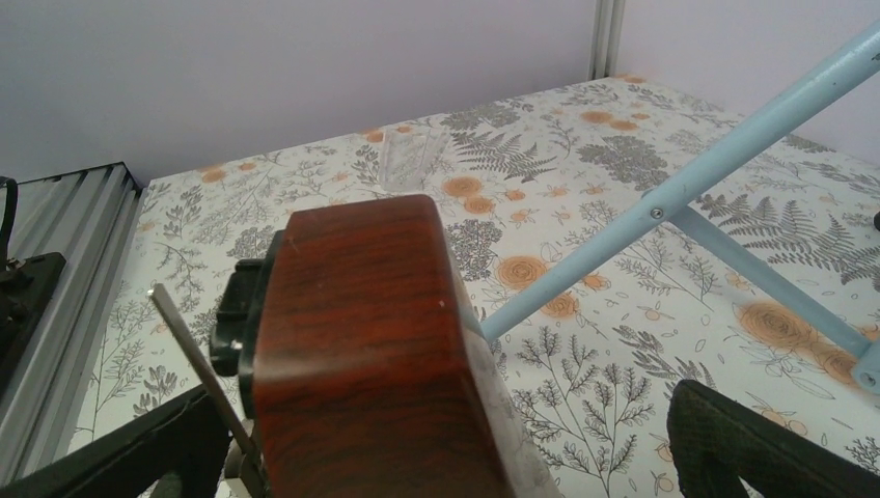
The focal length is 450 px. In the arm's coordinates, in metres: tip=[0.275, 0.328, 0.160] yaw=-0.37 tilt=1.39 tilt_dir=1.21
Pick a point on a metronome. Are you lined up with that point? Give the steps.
Metronome: at (363, 342)
Where the gripper would land if it went straight down: (450, 411)
Error right in the image ≈ -0.007 m
Error up in the image ≈ -0.022 m, after correcting for the viewing angle (in raw pixels, the point is above the landing spot)
Image right, in the arm's axes = (cos(yaw), sin(yaw)) = (cos(-0.37), sin(-0.37)) = (0.932, -0.362)
Image up, in the arm's axes = (-sin(yaw), cos(yaw)) = (0.362, 0.932)
Move = error right × image right + error up × image up = -0.007 × (0.932, -0.362) + (-0.022) × (0.362, 0.932) = (-0.014, -0.018) m
Target = tip + move = (0.275, 0.328) + (-0.014, -0.018) = (0.261, 0.310) m
Distance to move = √((-0.014)² + (-0.018)²) = 0.023 m
Lined up (within 0.02 m)? 0.023 ≥ 0.02, so no
